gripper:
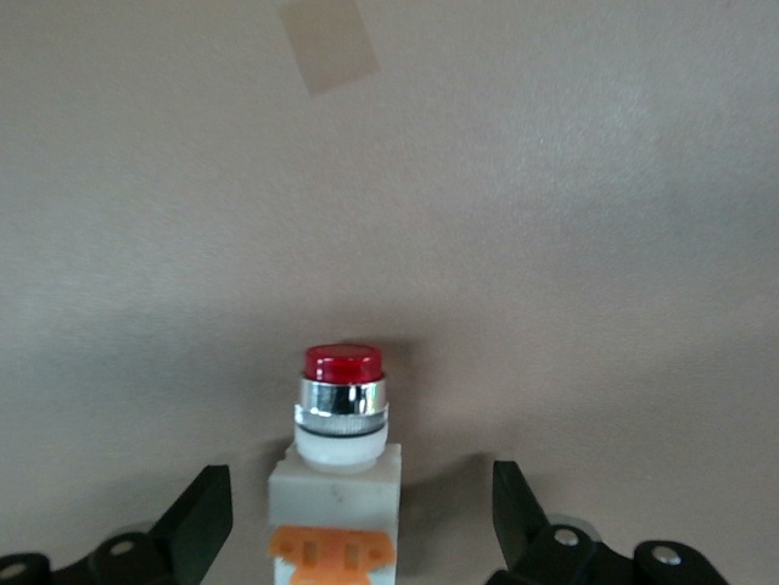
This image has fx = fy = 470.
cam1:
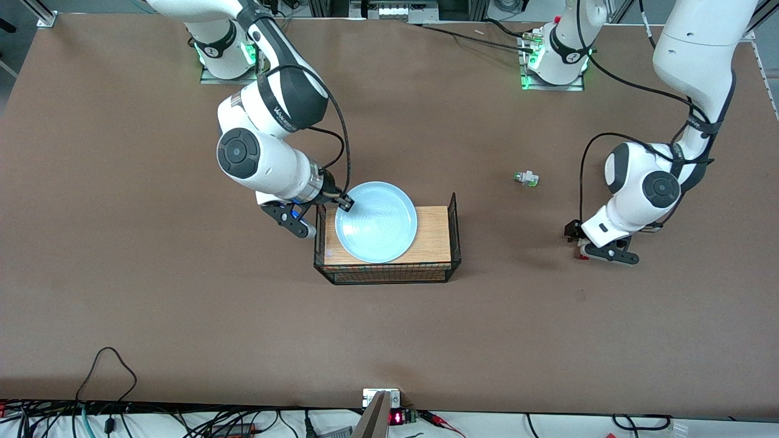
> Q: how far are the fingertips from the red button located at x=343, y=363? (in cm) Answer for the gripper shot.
5.4
